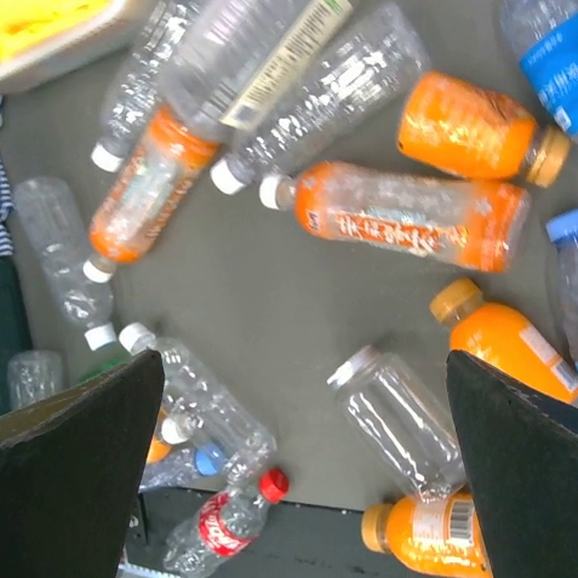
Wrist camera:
**Question:** Scanning the photo from top to bottom, do you reach the orange bottle located at 465,130 after the orange-labelled bottle located at 492,332?
**Answer:** No.

**Question:** From the camera's view, is it false that the orange bottle located at 465,130 is to the right of the gripper?
**Answer:** No.

